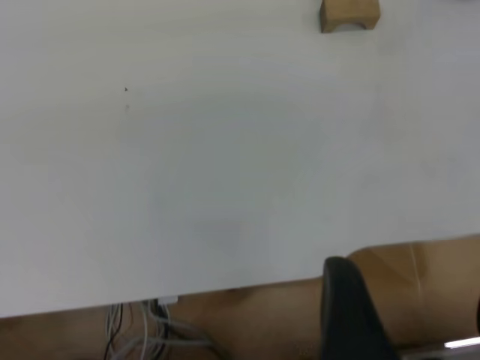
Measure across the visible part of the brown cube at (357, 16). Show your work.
Real span ≈ 6.4 cm
Edges: (320, 16), (379, 16)
Apparent span = 379 - 320 = 59 px
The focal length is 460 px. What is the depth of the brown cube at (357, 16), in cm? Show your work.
Depth = focal length × real span / apparent span = 460 × 6.4 / 59 = 49.9 cm
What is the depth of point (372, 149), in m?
0.500
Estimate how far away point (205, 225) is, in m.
0.485
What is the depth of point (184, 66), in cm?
52.9
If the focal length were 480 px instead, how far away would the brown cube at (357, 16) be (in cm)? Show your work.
Depth = focal length × real span / apparent span = 480 × 6.4 / 59 = 52.1 cm
